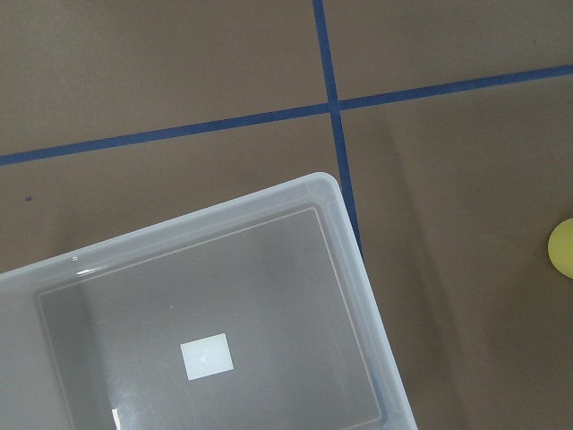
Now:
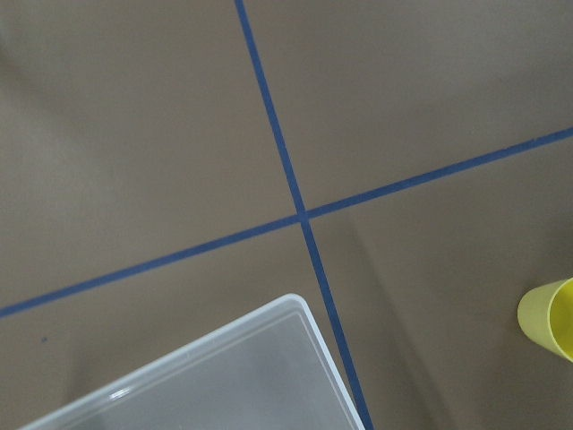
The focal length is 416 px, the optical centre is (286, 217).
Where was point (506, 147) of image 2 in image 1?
[570, 64]
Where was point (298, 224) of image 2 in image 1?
[327, 114]
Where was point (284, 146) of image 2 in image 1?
[325, 23]
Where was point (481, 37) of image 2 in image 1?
out of view
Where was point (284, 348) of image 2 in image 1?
[292, 245]
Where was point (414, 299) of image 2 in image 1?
[441, 213]
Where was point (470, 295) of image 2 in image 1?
[501, 216]
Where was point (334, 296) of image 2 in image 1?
[355, 197]
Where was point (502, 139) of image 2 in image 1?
[568, 54]
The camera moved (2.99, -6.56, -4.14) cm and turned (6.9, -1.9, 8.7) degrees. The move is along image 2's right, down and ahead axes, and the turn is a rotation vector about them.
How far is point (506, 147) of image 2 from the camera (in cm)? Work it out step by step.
Match in image 1: (570, 64)
Lens distortion: small
Without the rotation = (570, 64) rotated by (-6.9, 1.9, -8.7) degrees = (556, 75)
Disparity in y = 75 − 147 = -72 px
Pixels from centre = 75 − 217 = -142 px
Depth = (focal length × move down − pixels from centre × move ahead) ÷ disparity = (416 × (-6.56) − (-142) × (-4.14)) ÷ (-72) = (-2728.96 − 587.88) ÷ (-72) = -3316.84 ÷ (-72) = 46.1 cm
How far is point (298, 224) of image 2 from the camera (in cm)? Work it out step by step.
Match in image 1: (327, 114)
Lens distortion: small
Without the rotation = (327, 114) rotated by (-6.9, 1.9, -8.7) degrees = (328, 160)
Disparity in y = 160 − 224 = -64 px
Pixels from centre = 160 − 217 = -57 px
Depth = (focal length × move down − pixels from centre × move ahead) ÷ disparity = (416 × (-6.56) − (-57) × (-4.14)) ÷ (-64) = (-2728.96 − 235.98) ÷ (-64) = -2964.94 ÷ (-64) = 46.3 cm
